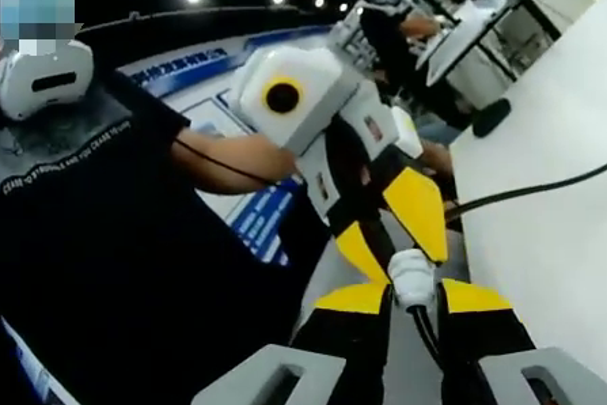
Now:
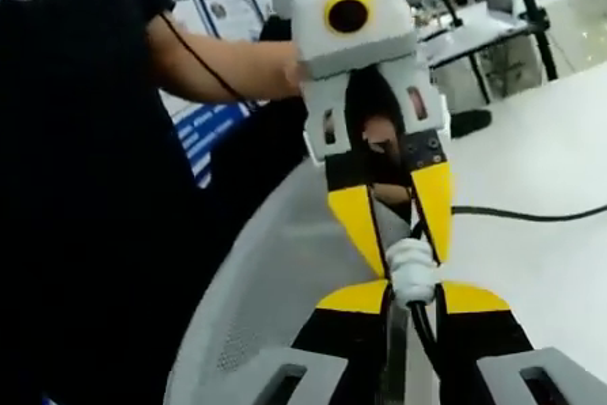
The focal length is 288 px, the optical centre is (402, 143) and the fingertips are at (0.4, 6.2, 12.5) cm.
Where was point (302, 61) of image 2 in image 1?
[281, 148]
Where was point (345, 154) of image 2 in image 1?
[337, 203]
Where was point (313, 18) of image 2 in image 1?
[261, 113]
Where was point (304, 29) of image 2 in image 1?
[261, 124]
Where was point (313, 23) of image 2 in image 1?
[264, 117]
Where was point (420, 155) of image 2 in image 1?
[384, 175]
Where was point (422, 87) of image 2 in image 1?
[374, 112]
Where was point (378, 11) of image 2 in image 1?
[302, 81]
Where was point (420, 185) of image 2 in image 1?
[392, 202]
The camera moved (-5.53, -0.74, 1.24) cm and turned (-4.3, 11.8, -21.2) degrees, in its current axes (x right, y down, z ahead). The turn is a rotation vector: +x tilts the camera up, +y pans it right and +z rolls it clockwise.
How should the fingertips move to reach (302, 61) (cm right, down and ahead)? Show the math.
Match in image 1: (281, 148)
Lens distortion: small
Corrected for the turn = (281, 148) rotated by (4.3, -11.8, 21.2) degrees = (215, 65)
Parallax in x = 215 - 302 = -87 px
Pixels from centre = 215 - 402 = -187 px
Depth = (focal length · move right - pixels from centre · move ahead) / parallax = (288 · (-5.53) - (-187) · 1.24) / (-87) = (-1592.64 - (-231.88)) / (-87) = -1360.76 / (-87) = 15.6 cm
Right of the camera ≈ -5.8 cm
Down from the camera ≈ -4.8 cm
From the fingertips = (right, down, depth) - fingertips = (-5.8, -4.8, 15.6) - (0.4, 6.2, 12.5) = (-6.2, -11.0, 3.1) cm
Would closing now pinch that exact spot? no
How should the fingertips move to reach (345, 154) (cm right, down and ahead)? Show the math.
Match in image 1: (337, 203)
Lens distortion: small
Corrected for the turn = (337, 203) rotated by (4.3, -11.8, 21.2) degrees = (258, 144)
Parallax in x = 258 - 345 = -87 px
Pixels from centre = 258 - 402 = -144 px
Depth = (focal length · move right - pixels from centre · move ahead) / parallax = (288 · (-5.53) - (-144) · 1.24) / (-87) = (-1592.64 - (-178.56)) / (-87) = -1414.08 / (-87) = 16.3 cm
Right of the camera = (x - centre x) · depth / focal length = (345 - 402) · 16.3 / 288 = -3.2 cm
Down from the camera = (y - centre y) · depth / focal length = (154 - 143) · 16.3 / 288 = 0.6 cm
From the fingertips = (right, down, depth) - fingertips = (-3.2, 0.6, 16.3) - (0.4, 6.2, 12.5) = (-3.6, -5.6, 3.8) cm
Would closing now pinch that exact spot? no
